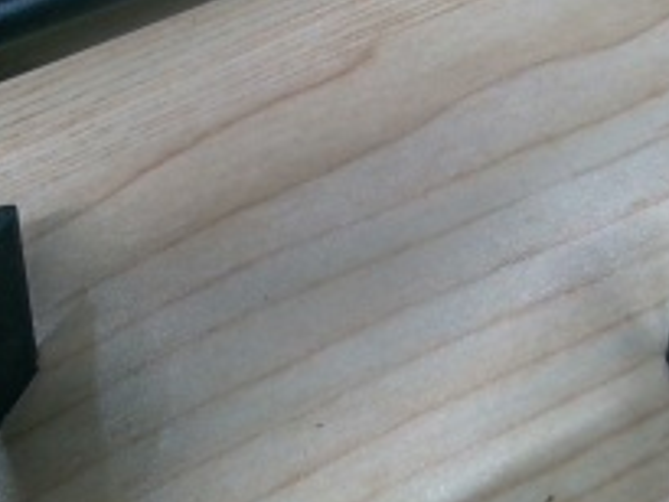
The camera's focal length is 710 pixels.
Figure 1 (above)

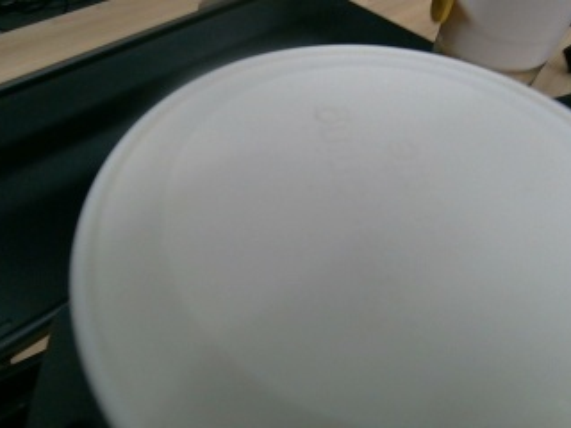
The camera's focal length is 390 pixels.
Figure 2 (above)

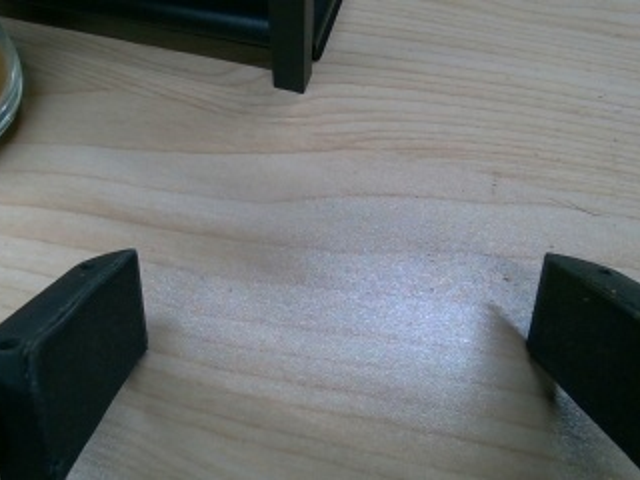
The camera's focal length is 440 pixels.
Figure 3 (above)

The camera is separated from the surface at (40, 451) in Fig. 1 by 13.9 centimeters.
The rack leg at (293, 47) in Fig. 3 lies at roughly 15.8 centimeters from the camera.
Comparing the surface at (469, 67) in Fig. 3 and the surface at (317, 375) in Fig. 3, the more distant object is the surface at (469, 67) in Fig. 3.
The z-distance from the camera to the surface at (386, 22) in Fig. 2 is 35.5 centimeters.
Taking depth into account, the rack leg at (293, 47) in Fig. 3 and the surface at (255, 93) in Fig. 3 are 2.8 centimeters apart.
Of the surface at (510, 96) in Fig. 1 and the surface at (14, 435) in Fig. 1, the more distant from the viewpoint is the surface at (510, 96) in Fig. 1.
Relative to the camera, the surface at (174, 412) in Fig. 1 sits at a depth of 14.3 centimeters.
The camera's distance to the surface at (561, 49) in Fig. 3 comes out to 18.6 centimeters.
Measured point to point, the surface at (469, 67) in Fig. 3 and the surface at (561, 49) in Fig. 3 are 4.0 centimeters apart.
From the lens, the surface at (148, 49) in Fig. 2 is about 31.2 centimeters away.
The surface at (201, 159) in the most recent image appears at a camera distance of 16.5 centimeters.
